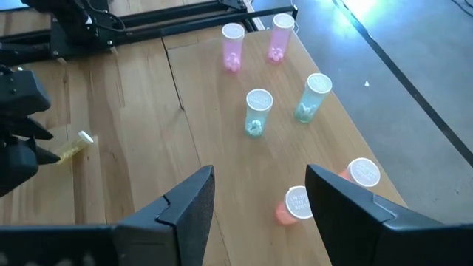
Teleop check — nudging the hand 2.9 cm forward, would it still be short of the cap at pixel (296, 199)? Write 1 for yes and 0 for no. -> 1
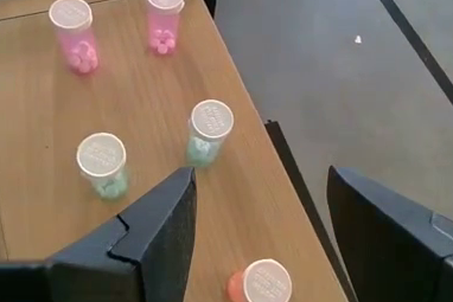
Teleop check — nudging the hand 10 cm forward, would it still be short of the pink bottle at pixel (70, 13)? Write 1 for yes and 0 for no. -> 1
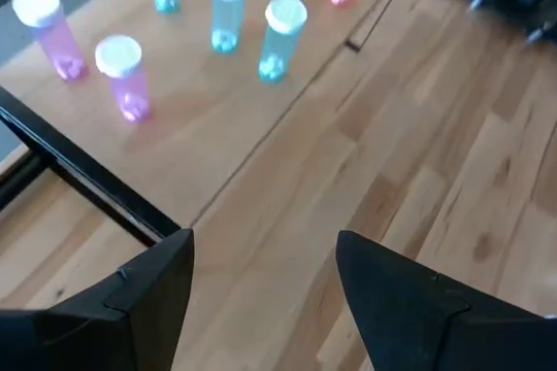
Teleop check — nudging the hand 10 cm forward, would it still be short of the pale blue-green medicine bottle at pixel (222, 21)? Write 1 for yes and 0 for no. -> 1
